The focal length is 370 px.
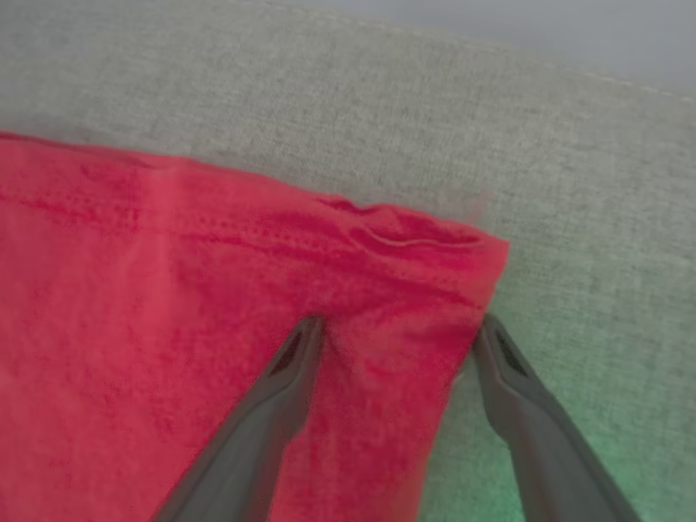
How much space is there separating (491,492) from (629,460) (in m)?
0.044

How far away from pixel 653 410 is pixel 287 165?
136 millimetres

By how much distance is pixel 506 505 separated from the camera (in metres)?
0.094

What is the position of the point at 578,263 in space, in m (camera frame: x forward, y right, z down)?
(0.107, 0.071, 0.001)

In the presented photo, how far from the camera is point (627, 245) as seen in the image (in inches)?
4.18

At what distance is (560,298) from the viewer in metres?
0.106

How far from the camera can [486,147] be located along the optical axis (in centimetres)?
11.8

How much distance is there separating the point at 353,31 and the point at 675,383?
0.510 ft

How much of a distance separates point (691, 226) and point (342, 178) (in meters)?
0.111

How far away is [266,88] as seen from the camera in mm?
138

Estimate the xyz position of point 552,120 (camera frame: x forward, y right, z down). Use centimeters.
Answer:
(11.5, 6.8, -4.7)

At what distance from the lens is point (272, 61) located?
139 millimetres

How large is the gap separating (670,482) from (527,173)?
0.101 metres

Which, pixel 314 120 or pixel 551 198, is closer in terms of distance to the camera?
pixel 551 198

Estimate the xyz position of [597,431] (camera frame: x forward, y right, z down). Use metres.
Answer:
(0.100, 0.073, 0.050)

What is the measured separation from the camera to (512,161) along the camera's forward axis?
116 mm

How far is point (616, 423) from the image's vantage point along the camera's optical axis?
0.099 meters

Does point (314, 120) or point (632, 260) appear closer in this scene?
point (632, 260)

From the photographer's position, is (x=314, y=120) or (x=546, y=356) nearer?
(x=546, y=356)

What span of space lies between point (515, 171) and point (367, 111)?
0.178 feet

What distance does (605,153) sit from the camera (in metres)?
0.112
